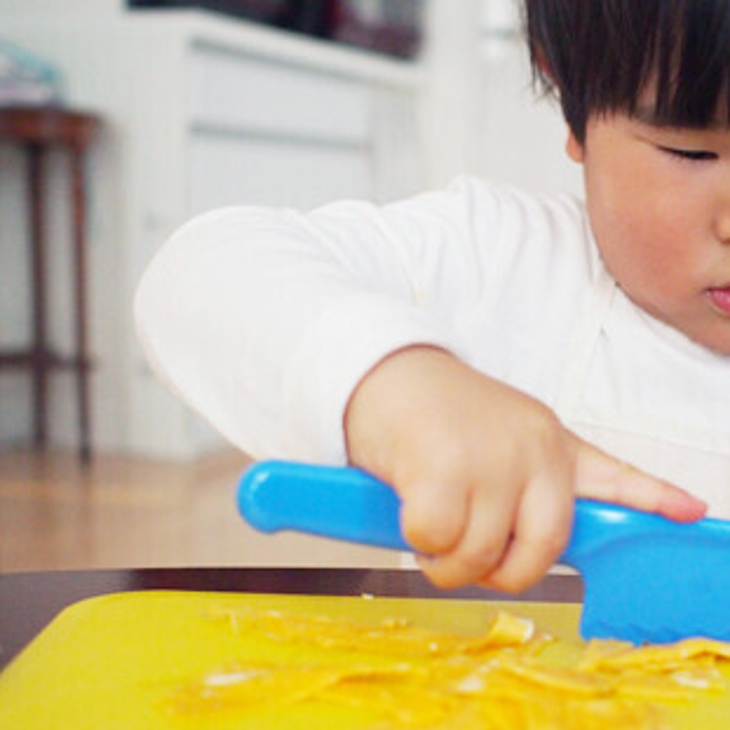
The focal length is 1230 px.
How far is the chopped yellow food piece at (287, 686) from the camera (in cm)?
50.8
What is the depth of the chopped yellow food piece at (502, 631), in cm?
59.2
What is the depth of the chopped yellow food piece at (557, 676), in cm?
51.7
